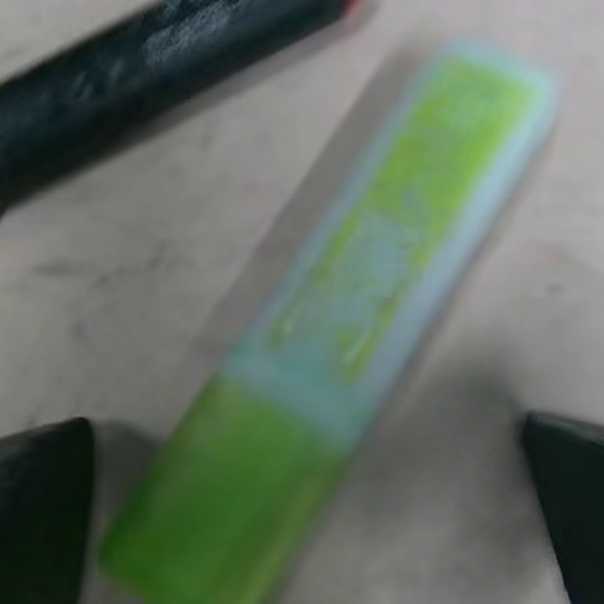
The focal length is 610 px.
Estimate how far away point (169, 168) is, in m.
0.120
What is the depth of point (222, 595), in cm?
8.7
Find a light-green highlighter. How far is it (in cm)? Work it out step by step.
Position in the image: (339, 318)
Opposite edges: (278, 295), (398, 374)
Size in the image = sqrt((398 - 278)**2 + (374 - 295)**2) = 144 px
True size ~ 2.3 cm
Depth = focal length * true size / size in the image = 610 * 2.3 / 144 = 9.7 cm
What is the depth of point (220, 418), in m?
0.091
